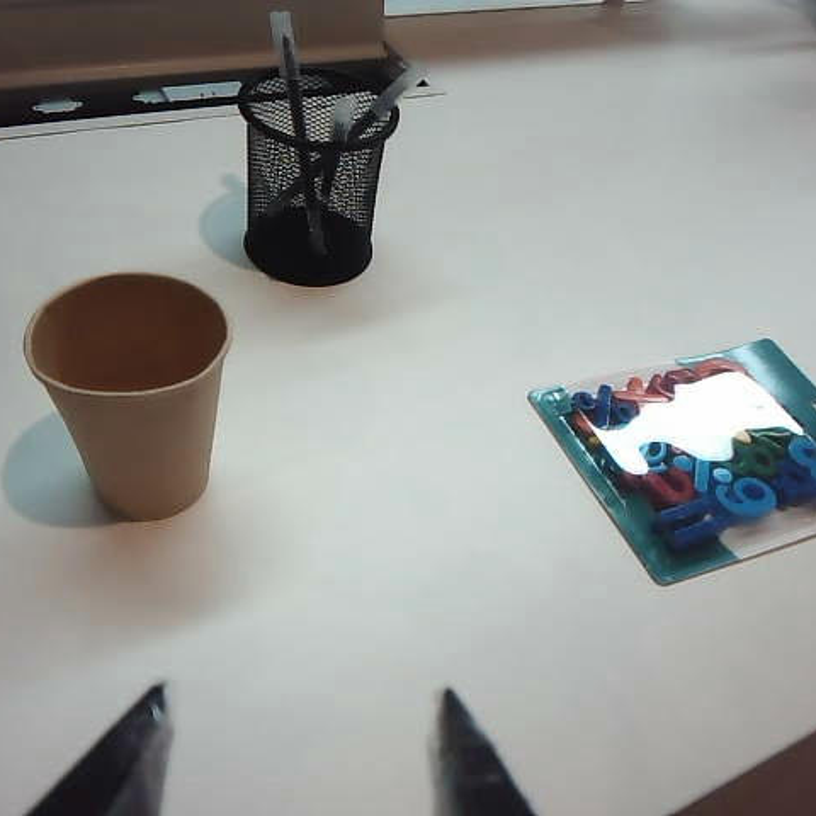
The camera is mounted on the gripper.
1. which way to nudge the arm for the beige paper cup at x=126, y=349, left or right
left
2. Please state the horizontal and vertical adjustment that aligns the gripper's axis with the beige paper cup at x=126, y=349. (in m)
left by 0.105 m and down by 0.064 m
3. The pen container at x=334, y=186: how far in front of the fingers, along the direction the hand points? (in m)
0.375 m
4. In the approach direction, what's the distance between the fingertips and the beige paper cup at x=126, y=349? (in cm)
25.0 cm
